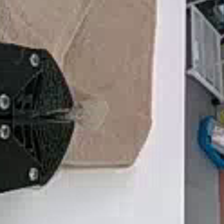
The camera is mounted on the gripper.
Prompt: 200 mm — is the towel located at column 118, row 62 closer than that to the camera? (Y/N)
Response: N

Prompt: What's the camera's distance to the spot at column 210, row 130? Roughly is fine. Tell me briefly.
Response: Close to 2249 mm.

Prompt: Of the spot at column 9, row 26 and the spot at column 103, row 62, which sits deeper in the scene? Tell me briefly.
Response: The spot at column 103, row 62.

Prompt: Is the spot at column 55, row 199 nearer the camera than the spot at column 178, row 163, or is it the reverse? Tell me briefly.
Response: The spot at column 55, row 199, I think.

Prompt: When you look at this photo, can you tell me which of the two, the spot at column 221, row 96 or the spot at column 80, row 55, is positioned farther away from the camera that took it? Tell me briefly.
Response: The spot at column 221, row 96 sits farther back.

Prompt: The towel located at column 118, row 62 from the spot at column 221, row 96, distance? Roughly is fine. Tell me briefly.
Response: Straight line: 2120 mm.

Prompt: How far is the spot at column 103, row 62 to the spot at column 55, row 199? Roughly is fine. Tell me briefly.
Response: Roughly 168 mm in a straight line.

